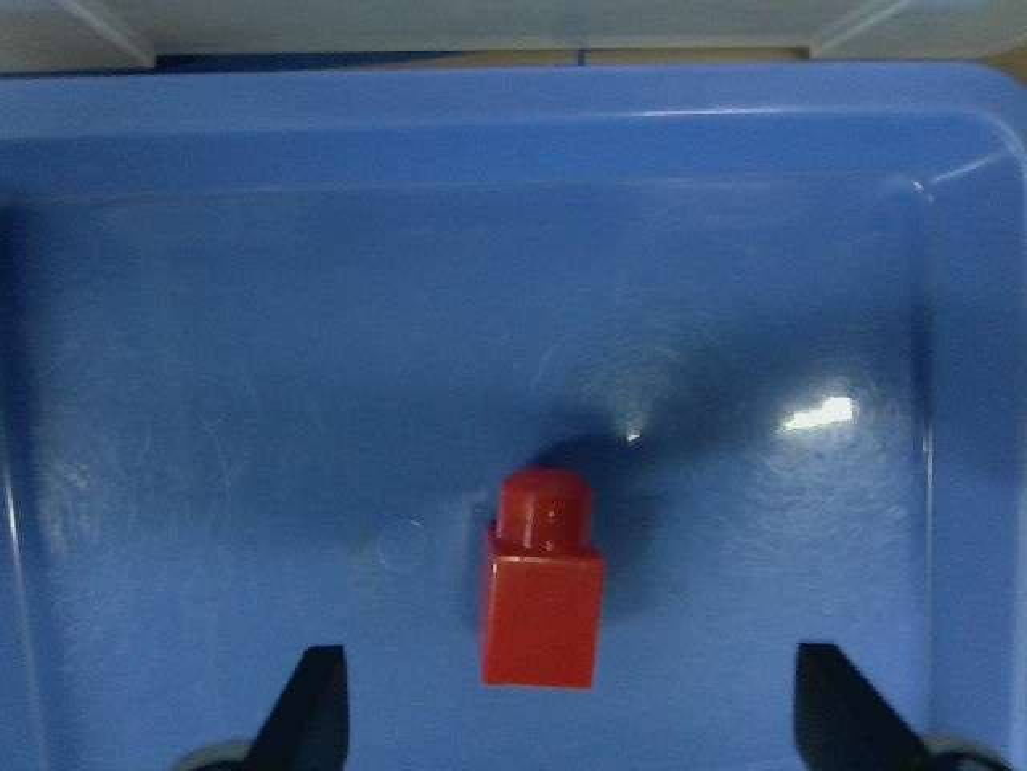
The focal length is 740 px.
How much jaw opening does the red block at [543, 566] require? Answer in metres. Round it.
0.03 m
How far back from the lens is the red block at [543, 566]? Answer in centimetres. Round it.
21 cm
